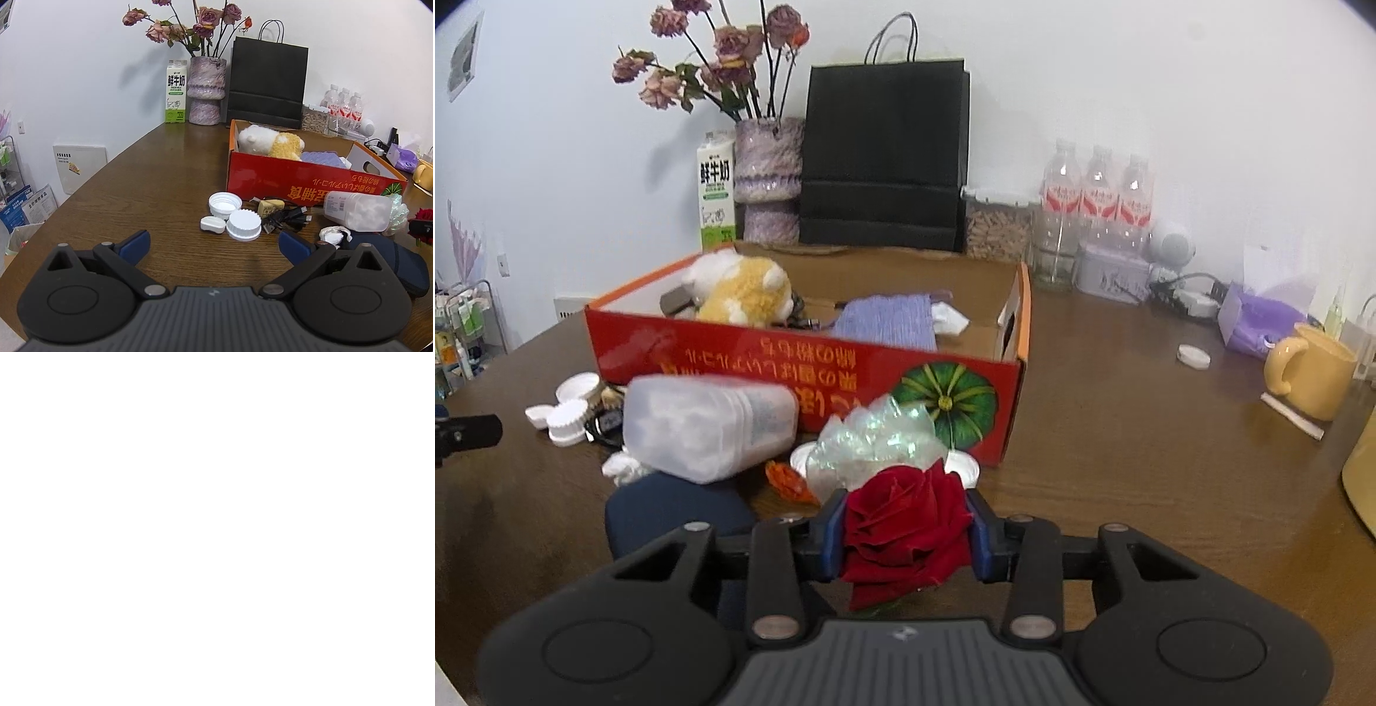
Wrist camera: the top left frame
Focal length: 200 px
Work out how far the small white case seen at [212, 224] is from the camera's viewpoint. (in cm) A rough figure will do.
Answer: That's 22 cm.
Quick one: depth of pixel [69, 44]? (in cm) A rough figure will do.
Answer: The camera is 63 cm from pixel [69, 44].
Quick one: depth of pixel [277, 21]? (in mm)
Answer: Maybe 564 mm.
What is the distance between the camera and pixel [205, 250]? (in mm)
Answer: Around 201 mm.
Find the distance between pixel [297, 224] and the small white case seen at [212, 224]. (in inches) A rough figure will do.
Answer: That's roughly 4 in.
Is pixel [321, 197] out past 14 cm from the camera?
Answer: Yes.
